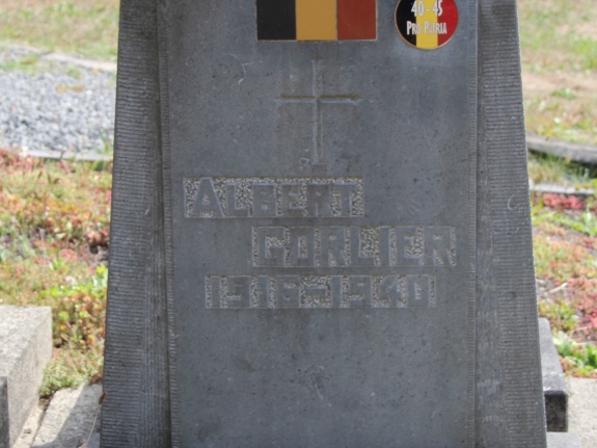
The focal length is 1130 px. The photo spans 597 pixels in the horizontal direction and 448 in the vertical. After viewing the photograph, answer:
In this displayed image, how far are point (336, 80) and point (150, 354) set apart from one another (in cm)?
87

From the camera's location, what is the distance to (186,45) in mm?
2790

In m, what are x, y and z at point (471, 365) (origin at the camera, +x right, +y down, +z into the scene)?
(0.46, 0.37, 2.96)

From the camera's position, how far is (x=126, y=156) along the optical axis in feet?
9.41

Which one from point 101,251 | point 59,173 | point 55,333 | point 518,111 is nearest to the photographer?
point 518,111

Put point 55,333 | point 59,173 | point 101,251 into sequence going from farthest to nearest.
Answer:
point 59,173 > point 101,251 > point 55,333

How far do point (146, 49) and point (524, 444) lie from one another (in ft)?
4.68

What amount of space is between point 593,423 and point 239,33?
177 centimetres

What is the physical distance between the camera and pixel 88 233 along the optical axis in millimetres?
5201

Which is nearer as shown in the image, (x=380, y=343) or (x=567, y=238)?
(x=380, y=343)

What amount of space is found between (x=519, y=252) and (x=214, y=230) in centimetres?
79

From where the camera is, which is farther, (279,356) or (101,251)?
(101,251)

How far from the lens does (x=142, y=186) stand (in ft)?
9.44

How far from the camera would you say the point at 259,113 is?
2828 mm

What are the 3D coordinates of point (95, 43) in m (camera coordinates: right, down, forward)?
(-1.81, -1.61, 10.17)

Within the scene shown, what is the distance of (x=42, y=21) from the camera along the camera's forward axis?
10898 millimetres

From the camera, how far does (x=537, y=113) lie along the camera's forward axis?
8242mm

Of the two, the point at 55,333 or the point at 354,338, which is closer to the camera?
the point at 354,338

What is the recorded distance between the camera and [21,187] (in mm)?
5775

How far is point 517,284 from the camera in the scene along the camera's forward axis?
9.51 feet

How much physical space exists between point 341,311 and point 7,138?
4.39 meters

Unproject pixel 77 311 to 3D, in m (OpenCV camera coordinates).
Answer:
(-0.84, 0.33, 4.36)

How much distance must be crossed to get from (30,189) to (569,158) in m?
3.13
